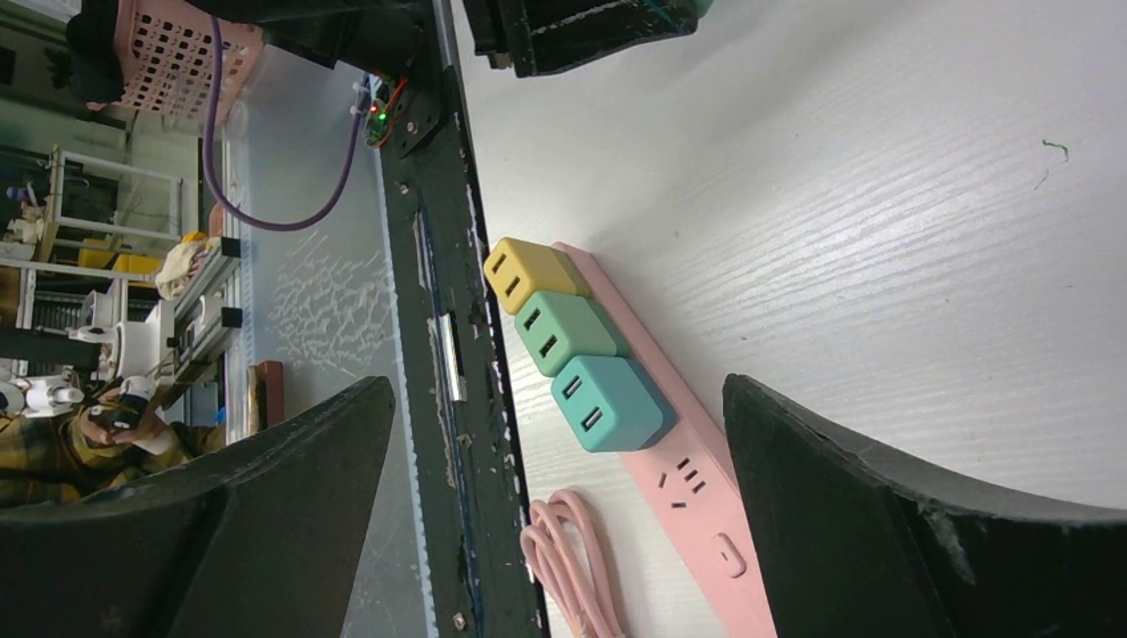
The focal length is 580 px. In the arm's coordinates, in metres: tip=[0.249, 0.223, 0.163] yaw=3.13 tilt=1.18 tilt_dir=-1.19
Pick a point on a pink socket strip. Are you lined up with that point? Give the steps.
Pink socket strip: at (682, 471)
Spot straight below the gripper: (785, 392)
Offset right in the image ≈ -0.040 m
Offset up in the image ≈ -0.035 m
Image right, in the arm's axes = (cos(yaw), sin(yaw)) = (cos(3.13), sin(3.13)) = (-1.000, 0.012)
Image up, in the arm's axes = (-sin(yaw), cos(yaw)) = (-0.012, -1.000)
Move = offset right × image right + offset up × image up = -0.040 × (-1.000, 0.012) + (-0.035) × (-0.012, -1.000) = (0.040, 0.035) m
Target = tip + move = (0.249, 0.223) + (0.040, 0.035) = (0.289, 0.258) m
Distance to move = √(0.040² + 0.035²) = 0.053 m
Lined up (within 0.02 m)? 0.053 ≥ 0.02, so no
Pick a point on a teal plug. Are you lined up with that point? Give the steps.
Teal plug: at (619, 415)
Spot straight below the gripper: (785, 392)
Offset right in the image ≈ -0.043 m
Offset up in the image ≈ -0.009 m
Image right, in the arm's axes = (cos(yaw), sin(yaw)) = (cos(3.13), sin(3.13)) = (-1.000, 0.012)
Image up, in the arm's axes = (-sin(yaw), cos(yaw)) = (-0.012, -1.000)
Move = offset right × image right + offset up × image up = -0.043 × (-1.000, 0.012) + (-0.009) × (-0.012, -1.000) = (0.043, 0.008) m
Target = tip + move = (0.249, 0.223) + (0.043, 0.008) = (0.292, 0.231) m
Distance to move = √(0.043² + 0.008²) = 0.044 m
Lined up (within 0.02 m)? 0.044 ≥ 0.02, so no
